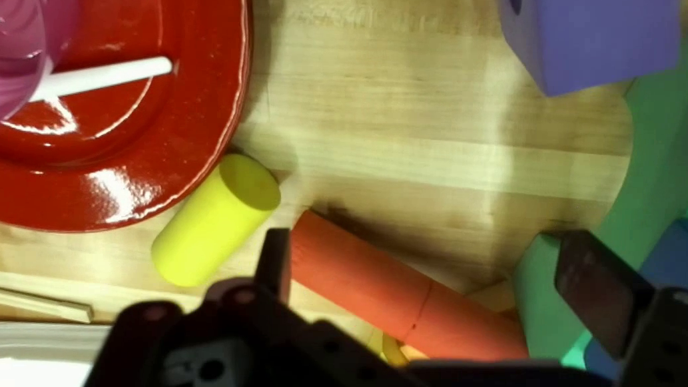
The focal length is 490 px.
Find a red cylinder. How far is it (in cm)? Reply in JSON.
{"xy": [387, 286], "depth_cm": 24.9}
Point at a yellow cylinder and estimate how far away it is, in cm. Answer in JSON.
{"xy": [214, 219], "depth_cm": 24.4}
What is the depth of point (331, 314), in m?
0.32
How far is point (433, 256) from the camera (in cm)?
28.4
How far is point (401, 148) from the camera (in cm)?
25.0
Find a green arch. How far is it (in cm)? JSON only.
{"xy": [667, 132], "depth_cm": 18.4}
